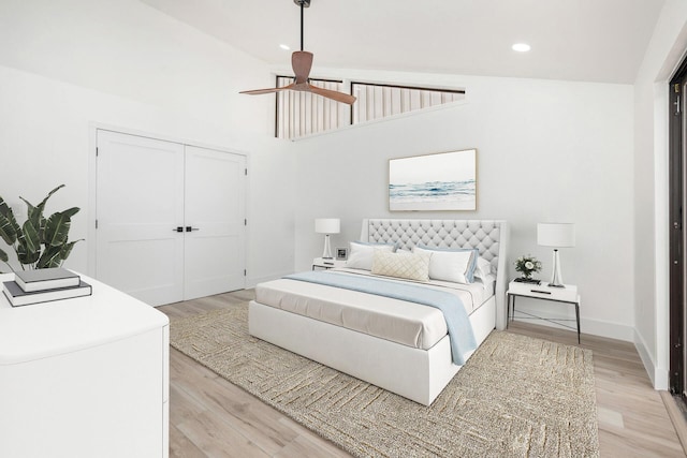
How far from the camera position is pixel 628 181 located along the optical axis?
10.4 ft

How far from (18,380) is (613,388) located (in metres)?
3.14

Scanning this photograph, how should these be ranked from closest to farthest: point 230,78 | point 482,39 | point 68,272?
point 68,272 → point 482,39 → point 230,78

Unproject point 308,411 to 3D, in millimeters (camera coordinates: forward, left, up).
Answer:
(2027, 209, -1095)

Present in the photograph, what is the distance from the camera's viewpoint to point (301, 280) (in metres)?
3.29

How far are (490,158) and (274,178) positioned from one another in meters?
3.31

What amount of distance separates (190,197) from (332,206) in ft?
6.76

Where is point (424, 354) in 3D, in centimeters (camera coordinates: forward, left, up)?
(207, -50, -77)

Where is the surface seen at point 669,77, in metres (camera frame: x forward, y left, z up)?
(2.25, -2.17, 1.01)

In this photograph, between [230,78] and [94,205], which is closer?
[94,205]

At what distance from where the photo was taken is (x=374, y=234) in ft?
15.5

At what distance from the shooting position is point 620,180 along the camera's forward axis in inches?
127

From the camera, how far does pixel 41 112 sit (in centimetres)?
330

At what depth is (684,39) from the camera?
72.4 inches

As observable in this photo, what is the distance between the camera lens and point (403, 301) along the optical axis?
2.52m

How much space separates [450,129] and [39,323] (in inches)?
164

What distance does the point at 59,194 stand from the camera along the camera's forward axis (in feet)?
11.3

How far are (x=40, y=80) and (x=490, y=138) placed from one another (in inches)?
185

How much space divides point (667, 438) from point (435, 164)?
3.20 metres

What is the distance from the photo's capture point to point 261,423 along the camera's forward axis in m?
1.94

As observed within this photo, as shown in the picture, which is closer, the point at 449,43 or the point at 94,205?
the point at 449,43

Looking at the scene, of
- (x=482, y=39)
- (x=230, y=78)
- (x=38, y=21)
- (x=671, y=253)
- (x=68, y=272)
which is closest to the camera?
(x=68, y=272)

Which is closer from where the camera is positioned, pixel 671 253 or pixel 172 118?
pixel 671 253
